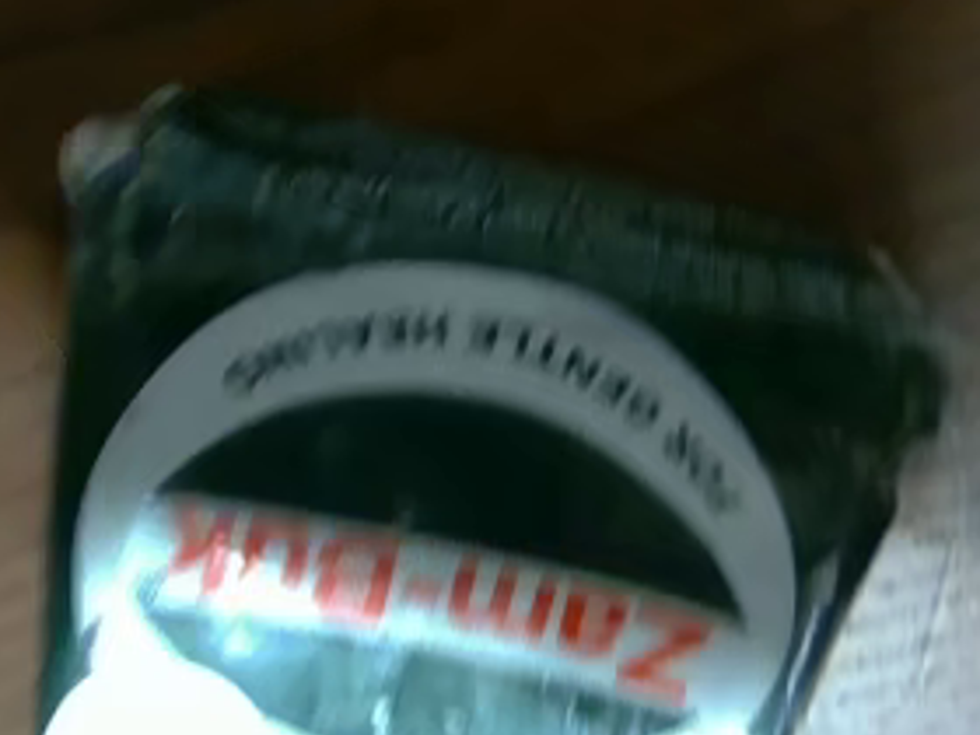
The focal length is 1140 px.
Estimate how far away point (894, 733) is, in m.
0.119
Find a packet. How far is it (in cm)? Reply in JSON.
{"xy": [502, 407], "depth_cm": 8.2}
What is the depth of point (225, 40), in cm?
9.7
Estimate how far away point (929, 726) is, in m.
0.119
